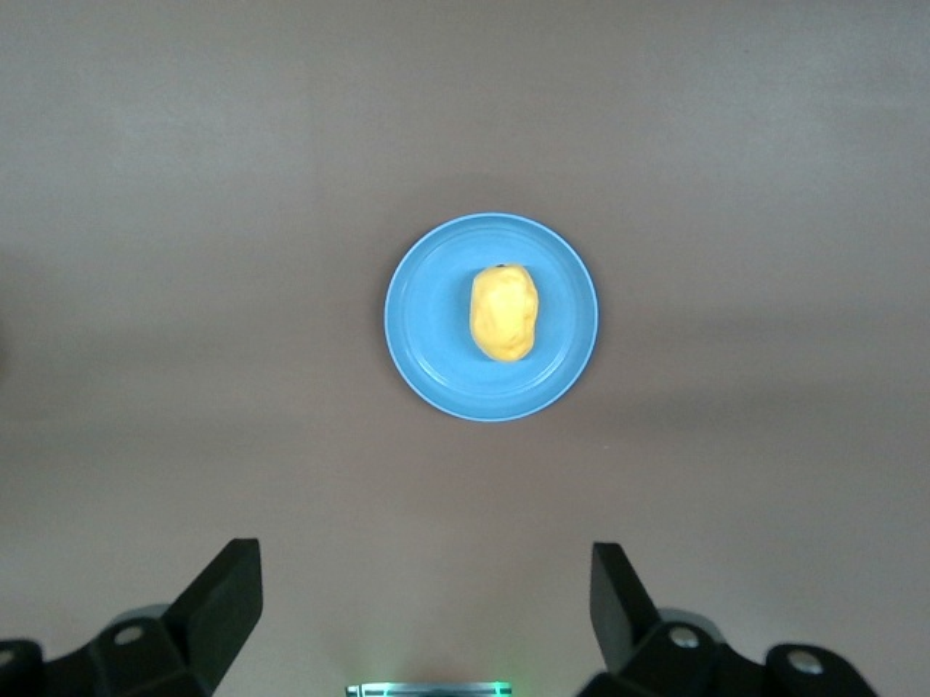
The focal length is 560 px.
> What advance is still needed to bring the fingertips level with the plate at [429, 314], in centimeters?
approx. 37.9 centimeters
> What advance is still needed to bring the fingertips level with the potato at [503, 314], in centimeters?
approx. 33.0 centimeters
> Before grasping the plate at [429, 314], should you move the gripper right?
no
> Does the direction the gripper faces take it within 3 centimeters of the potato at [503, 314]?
no
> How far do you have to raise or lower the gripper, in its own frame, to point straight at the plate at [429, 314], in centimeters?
up: 5.1 centimeters
